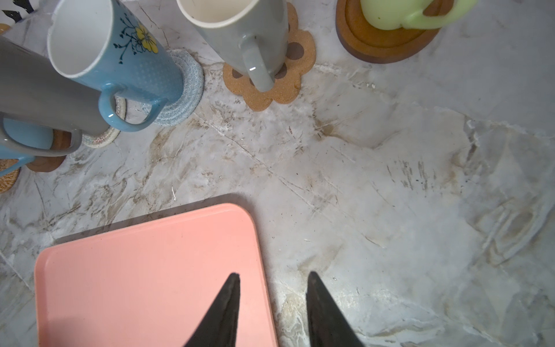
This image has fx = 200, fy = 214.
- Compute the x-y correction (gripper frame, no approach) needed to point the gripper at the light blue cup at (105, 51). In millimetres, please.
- 141 mm to the left, then 99 mm up.
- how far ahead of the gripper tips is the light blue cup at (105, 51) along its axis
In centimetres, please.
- 13.1 cm.
